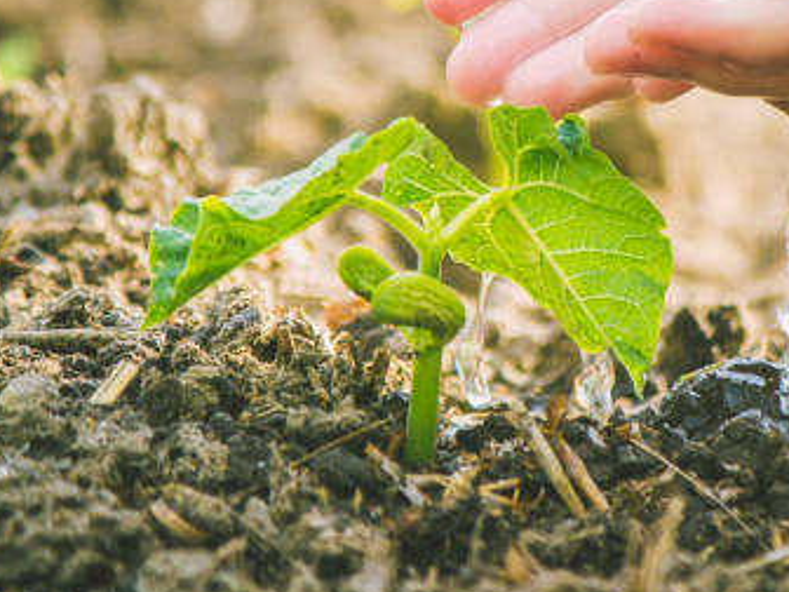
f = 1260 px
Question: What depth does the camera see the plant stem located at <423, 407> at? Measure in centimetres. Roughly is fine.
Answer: Close to 23 cm.

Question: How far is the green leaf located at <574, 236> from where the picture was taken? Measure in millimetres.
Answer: Estimated at 240 mm.

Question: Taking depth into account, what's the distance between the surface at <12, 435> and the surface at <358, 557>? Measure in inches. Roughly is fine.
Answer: Somewhere around 3 in.

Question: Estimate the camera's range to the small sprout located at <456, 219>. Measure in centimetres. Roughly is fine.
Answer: 23 cm or so.

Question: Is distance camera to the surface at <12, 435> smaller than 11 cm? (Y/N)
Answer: N

